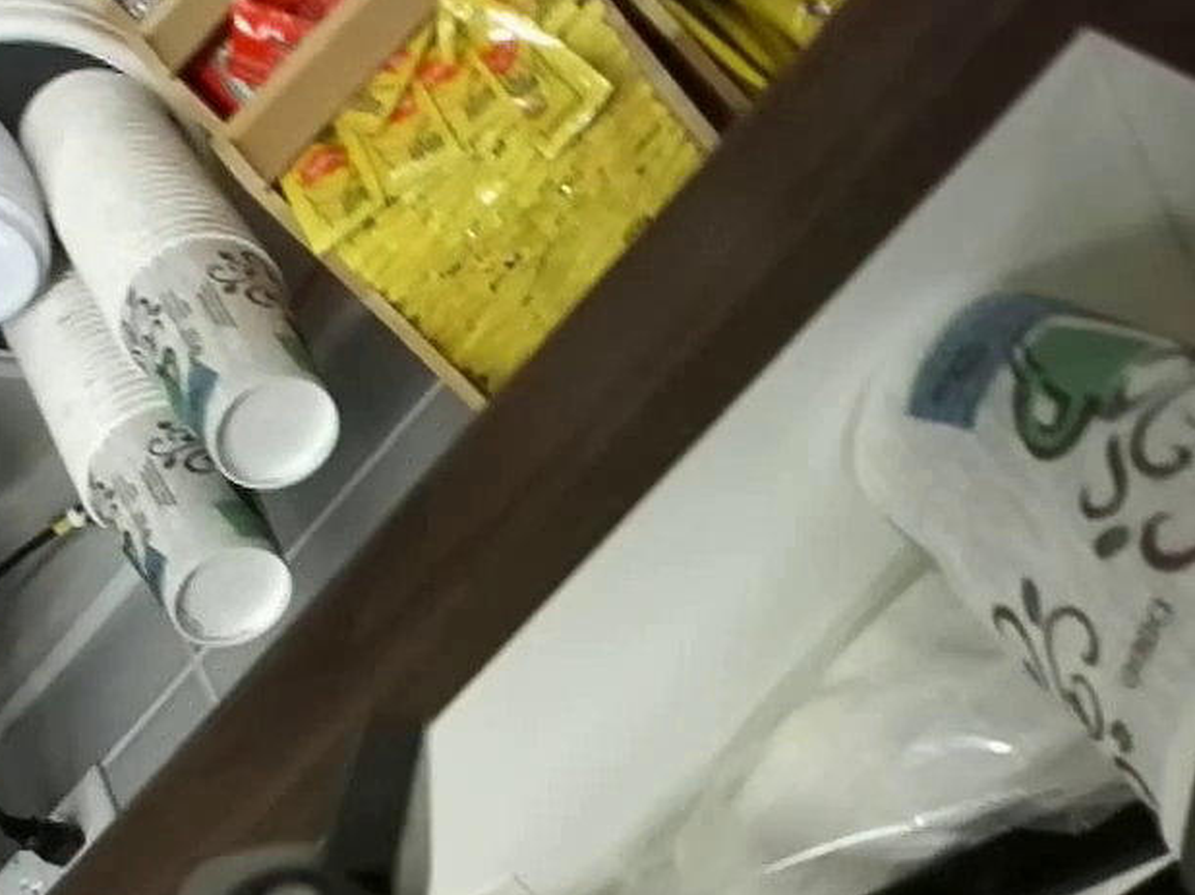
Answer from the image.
The white paper cup at <207, 331> appears at a camera distance of 0.640 metres.
In reality, the white paper cup at <207, 331> is 0.065 metres wide.
